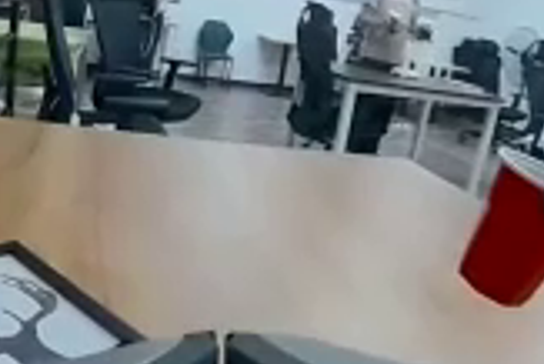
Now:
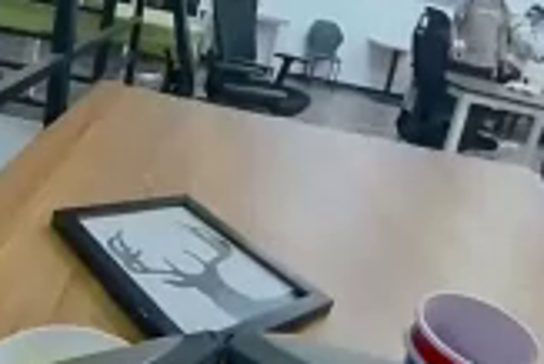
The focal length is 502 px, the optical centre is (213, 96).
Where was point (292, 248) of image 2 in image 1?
[129, 290]
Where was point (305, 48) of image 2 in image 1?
[195, 49]
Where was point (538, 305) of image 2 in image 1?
[402, 318]
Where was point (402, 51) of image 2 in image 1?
[290, 45]
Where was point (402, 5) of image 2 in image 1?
out of view
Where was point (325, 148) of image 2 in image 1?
[188, 163]
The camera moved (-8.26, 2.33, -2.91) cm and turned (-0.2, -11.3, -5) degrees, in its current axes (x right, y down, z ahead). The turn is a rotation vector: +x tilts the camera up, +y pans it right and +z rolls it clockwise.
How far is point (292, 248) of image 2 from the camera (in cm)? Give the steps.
Same point in image 1: (129, 290)
Lens distortion: too large to triangulate
Estimated depth ≈ 48.9 cm
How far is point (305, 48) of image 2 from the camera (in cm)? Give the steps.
Same point in image 1: (195, 49)
Lens distortion: small
Without the rotation = (195, 49) rotated by (0.2, 11.3, 5) degrees = (299, 50)
Parallax in x = 299 - 305 = -6 px, too small to triangulate
Estimated depth ≈ 583.0 cm
